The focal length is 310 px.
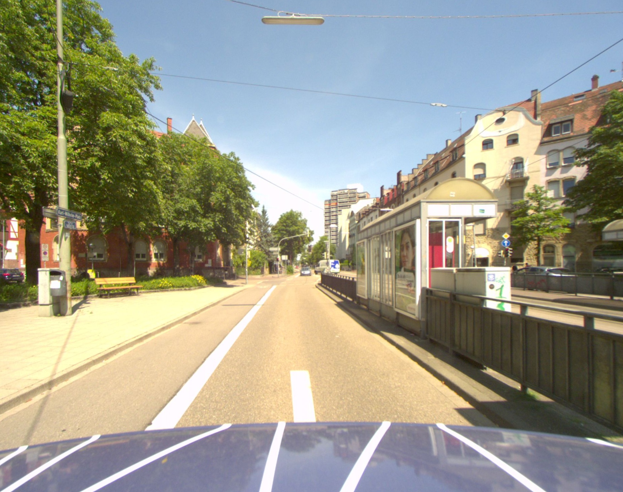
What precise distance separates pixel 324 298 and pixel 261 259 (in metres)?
31.6

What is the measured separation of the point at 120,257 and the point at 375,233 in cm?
3200

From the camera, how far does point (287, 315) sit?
1010cm

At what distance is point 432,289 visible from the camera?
556 cm

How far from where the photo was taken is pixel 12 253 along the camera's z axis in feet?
124

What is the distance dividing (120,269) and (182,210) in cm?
1633

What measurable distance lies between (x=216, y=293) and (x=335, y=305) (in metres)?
7.81

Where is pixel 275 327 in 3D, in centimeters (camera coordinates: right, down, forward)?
(-100, 219, 805)

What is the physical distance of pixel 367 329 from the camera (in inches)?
297

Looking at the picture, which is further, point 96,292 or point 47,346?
point 96,292

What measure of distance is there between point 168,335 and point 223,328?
1.41 metres

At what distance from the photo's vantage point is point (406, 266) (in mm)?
6387

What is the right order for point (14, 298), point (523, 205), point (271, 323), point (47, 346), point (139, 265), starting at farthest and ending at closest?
point (523, 205), point (139, 265), point (14, 298), point (271, 323), point (47, 346)

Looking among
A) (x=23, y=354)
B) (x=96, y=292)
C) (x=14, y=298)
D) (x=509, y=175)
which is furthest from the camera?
(x=509, y=175)

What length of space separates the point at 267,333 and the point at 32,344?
16.0 feet

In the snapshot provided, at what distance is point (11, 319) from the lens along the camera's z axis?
7743 millimetres

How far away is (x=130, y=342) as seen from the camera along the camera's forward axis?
6105 mm

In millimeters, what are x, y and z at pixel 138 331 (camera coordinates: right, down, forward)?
(-4302, 2116, 7141)

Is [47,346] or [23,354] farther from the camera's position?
[47,346]

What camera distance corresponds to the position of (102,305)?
10869mm

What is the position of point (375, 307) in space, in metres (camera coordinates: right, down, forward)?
(1.75, 1.76, 8.85)

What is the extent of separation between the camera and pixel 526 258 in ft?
125

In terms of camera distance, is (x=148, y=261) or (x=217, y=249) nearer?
(x=148, y=261)
